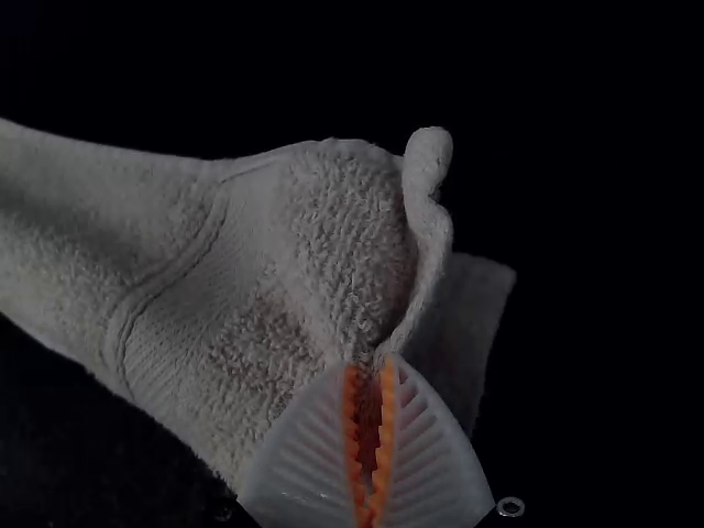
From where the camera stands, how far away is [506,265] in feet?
0.578
